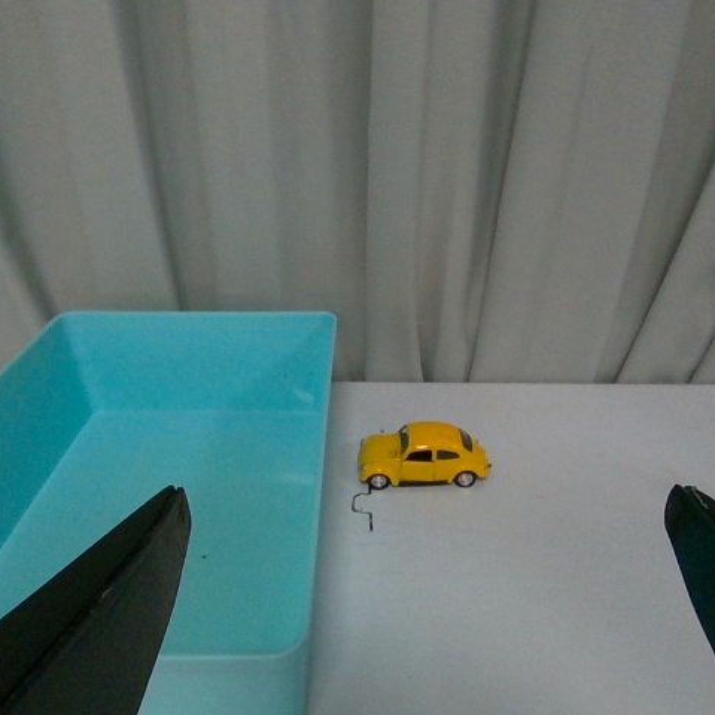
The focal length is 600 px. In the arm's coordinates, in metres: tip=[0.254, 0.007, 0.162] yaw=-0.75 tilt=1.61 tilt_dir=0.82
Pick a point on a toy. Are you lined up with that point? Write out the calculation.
Toy: at (431, 453)
Going straight down, the gripper lands: below the picture
Offset right in the picture: about 0.047 m
Offset up in the picture: about 0.299 m
Picture right, in the arm's axes = (cos(yaw), sin(yaw)) = (cos(-0.75), sin(-0.75)) = (0.732, -0.682)
Picture up, in the arm's axes = (-sin(yaw), cos(yaw)) = (0.682, 0.732)
Move = offset right * picture right + offset up * picture up = 0.047 * (0.732, -0.682) + 0.299 * (0.682, 0.732) = (0.238, 0.187) m
Goal = tip + move = (0.254, 0.007) + (0.238, 0.187) = (0.492, 0.194) m
Length of the move = sqrt(0.238^2 + 0.187^2) = 0.303 m
Lined up (within 0.02 m)? 0.303 >= 0.02, so no
